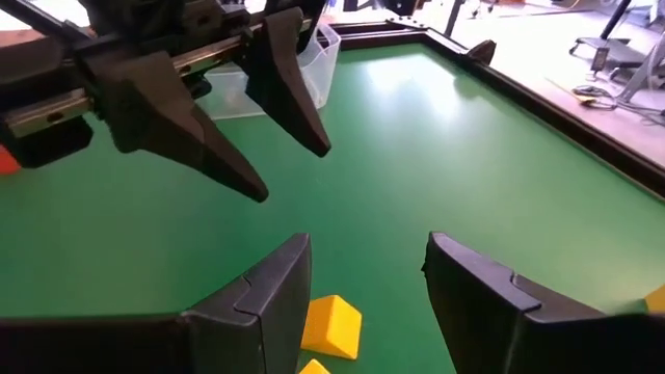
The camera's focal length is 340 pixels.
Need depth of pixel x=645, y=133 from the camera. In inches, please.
96.6 in
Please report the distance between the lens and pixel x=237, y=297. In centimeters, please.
6.5 cm
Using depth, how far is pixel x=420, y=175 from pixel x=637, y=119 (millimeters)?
3202 mm
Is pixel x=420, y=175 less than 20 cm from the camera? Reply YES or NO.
NO
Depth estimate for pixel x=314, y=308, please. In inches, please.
8.6 in
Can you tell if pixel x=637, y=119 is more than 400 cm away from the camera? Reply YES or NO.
NO
